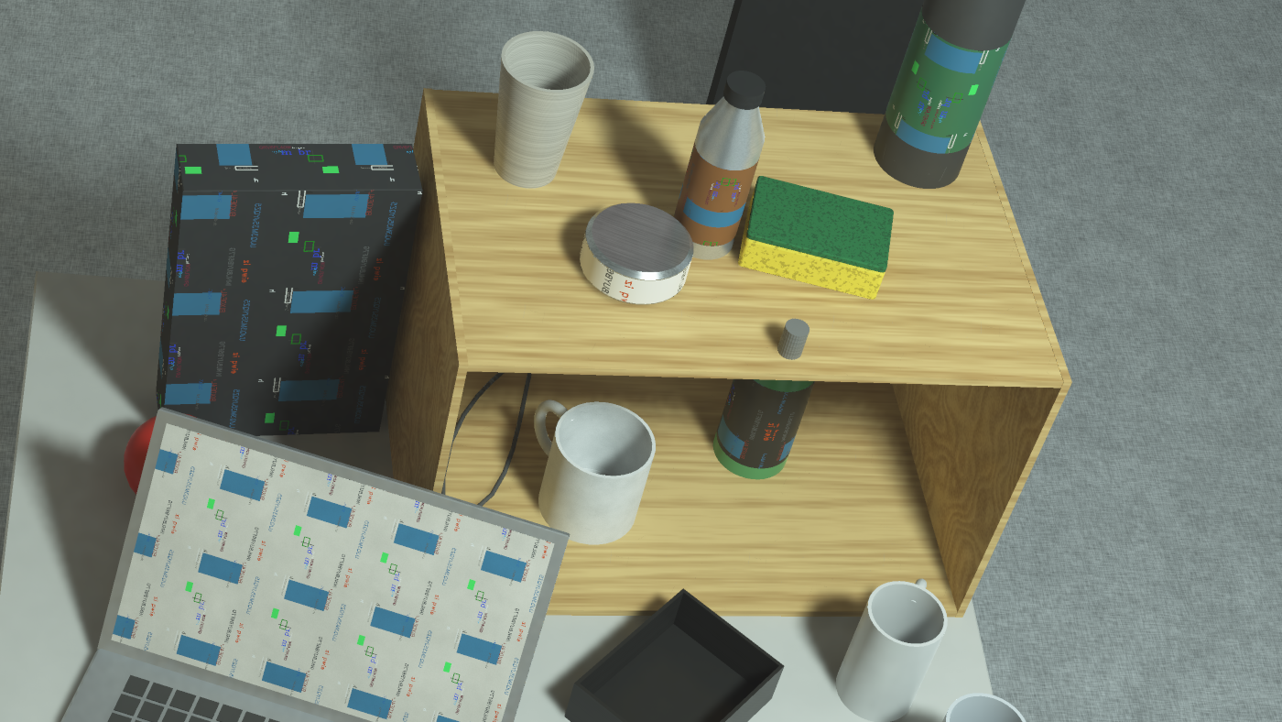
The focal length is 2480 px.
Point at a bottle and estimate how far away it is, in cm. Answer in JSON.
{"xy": [722, 167], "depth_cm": 189.6}
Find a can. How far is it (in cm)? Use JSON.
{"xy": [635, 254], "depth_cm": 190.2}
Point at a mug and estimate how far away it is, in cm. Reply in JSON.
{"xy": [891, 650], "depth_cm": 200.0}
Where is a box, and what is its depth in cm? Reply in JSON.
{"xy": [286, 283], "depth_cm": 201.8}
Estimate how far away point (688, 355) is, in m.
1.89
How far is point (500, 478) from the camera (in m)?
2.15
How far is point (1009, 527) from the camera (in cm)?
317.5
